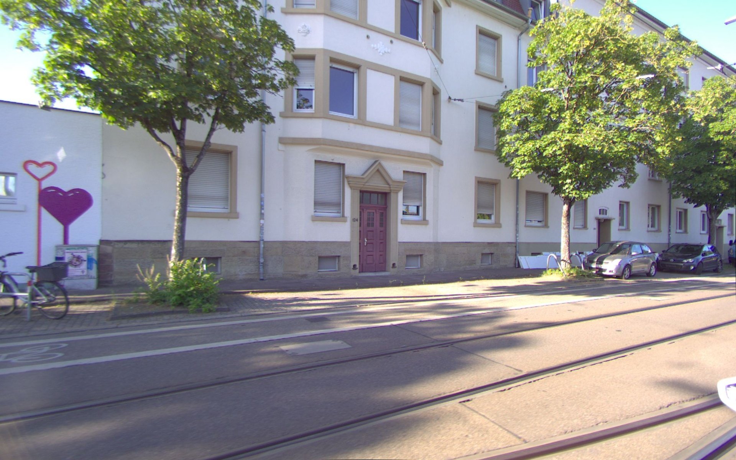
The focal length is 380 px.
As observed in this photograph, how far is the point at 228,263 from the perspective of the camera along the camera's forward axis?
11.0 meters

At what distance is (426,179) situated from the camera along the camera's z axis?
14.4m

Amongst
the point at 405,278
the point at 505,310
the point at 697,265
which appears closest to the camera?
the point at 505,310

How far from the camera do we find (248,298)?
8972mm

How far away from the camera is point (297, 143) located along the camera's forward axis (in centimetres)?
1191

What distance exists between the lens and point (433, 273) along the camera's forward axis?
45.4ft

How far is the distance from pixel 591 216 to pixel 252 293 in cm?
1909

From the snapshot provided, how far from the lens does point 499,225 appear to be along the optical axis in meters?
17.0

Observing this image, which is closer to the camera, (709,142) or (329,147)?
(329,147)

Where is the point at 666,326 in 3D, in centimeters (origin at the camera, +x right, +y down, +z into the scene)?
(516, 156, 658)

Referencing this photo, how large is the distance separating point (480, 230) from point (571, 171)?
4249 mm

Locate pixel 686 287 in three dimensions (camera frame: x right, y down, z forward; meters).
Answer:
(10.02, 1.67, 11.99)

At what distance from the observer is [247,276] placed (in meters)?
11.3

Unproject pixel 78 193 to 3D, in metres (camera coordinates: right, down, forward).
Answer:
(-7.19, -0.92, 9.27)

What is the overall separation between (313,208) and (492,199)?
8697mm

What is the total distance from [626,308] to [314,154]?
9.21 meters

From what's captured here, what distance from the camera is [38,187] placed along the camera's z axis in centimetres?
886

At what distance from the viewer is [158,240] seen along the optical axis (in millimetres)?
10109

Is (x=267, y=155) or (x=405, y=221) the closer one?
(x=267, y=155)

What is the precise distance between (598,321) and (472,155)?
10315 millimetres

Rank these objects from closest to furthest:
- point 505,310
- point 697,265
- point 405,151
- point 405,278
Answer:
point 505,310 → point 405,278 → point 405,151 → point 697,265

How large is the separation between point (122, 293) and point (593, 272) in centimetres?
1536

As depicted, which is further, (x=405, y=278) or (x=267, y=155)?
(x=405, y=278)
